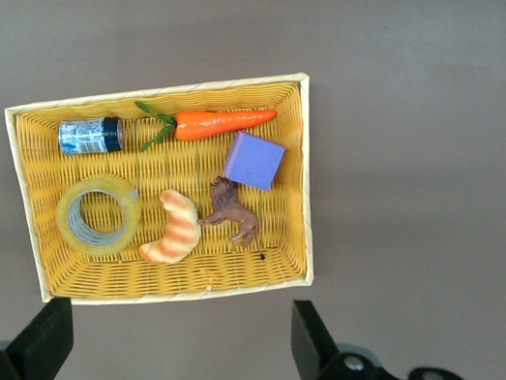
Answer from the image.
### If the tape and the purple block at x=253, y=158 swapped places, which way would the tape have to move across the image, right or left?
right

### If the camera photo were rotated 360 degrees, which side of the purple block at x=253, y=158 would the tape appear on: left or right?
left

